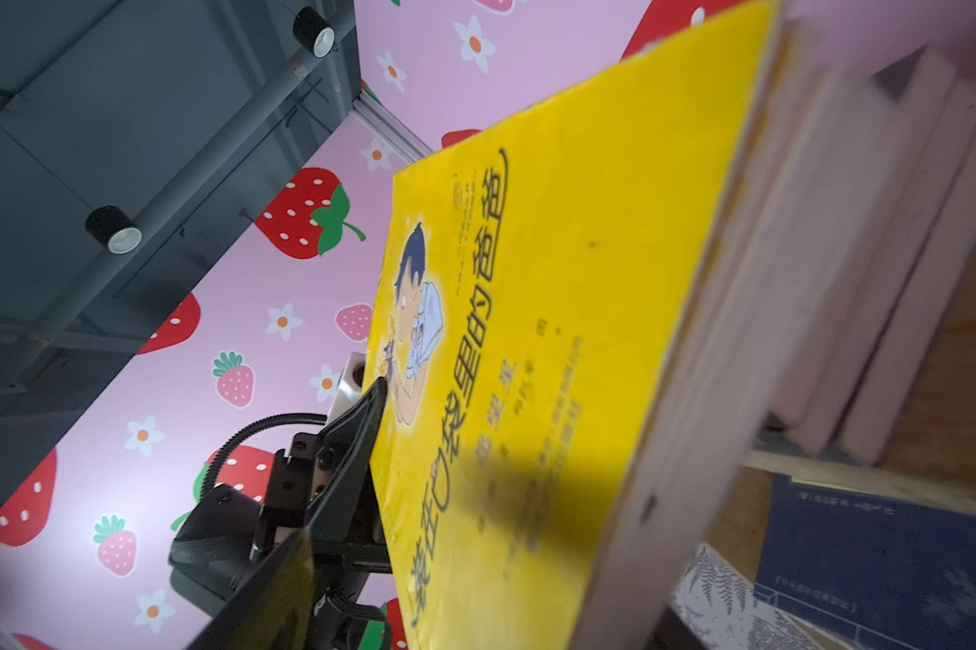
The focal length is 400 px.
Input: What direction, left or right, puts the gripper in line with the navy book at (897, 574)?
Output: Right
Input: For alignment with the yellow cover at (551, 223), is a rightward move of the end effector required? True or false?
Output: True
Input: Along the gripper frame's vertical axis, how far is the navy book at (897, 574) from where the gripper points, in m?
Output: 0.138 m down
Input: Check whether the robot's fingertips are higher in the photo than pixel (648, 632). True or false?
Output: True
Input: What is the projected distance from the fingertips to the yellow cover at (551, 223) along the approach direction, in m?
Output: Around 0.016 m
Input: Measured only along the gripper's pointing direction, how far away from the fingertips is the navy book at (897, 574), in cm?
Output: Around 8.8 cm
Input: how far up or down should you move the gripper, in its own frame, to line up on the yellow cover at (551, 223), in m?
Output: 0.070 m up
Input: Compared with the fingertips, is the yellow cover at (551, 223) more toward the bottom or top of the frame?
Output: Top
